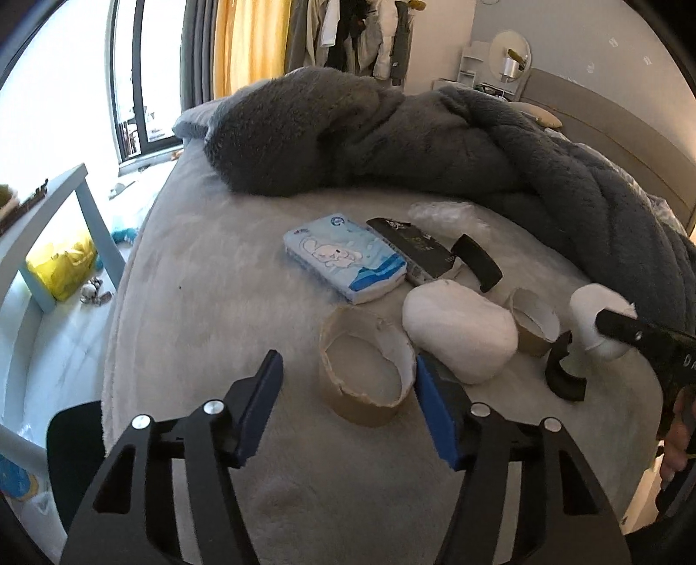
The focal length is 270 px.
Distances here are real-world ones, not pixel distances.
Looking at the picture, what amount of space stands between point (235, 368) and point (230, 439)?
57 millimetres

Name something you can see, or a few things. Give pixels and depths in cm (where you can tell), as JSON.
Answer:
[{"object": "cardboard tape ring", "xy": [366, 369]}, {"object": "black box", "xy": [413, 247], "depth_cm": 19.4}, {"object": "yellow bag", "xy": [65, 265]}, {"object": "black curved strip", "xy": [563, 378], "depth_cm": 12.3}, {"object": "white tissue wad", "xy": [461, 334], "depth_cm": 11.9}, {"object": "dark grey fluffy blanket", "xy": [392, 139], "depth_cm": 23.2}]

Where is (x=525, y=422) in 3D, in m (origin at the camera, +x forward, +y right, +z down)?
(0.109, 0.098, 0.073)

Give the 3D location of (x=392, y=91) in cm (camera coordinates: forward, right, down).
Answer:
(27.5, 6.0, -25.7)

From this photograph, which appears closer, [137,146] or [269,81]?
[269,81]

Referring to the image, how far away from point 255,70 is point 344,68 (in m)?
0.568

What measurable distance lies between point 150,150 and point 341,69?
5.159 feet

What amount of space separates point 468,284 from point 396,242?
0.066 m

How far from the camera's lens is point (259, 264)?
173 mm

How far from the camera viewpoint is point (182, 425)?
6.7cm

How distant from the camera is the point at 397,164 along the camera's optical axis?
253 mm

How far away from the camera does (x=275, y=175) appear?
234mm

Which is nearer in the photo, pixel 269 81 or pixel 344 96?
pixel 269 81

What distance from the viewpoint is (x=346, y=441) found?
98mm

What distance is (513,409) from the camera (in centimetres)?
11.4

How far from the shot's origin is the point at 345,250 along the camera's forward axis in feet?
0.565

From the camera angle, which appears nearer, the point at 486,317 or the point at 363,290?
the point at 486,317

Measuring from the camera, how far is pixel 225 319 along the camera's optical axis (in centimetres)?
13.6
